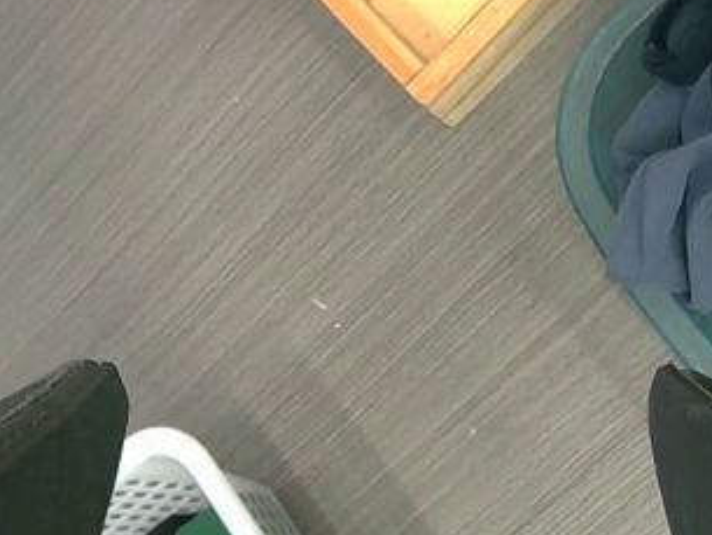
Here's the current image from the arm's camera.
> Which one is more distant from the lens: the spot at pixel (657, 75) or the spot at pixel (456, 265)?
That's the spot at pixel (456, 265).
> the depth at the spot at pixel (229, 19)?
It's 599 millimeters away.
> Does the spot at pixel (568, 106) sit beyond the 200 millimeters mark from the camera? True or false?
True
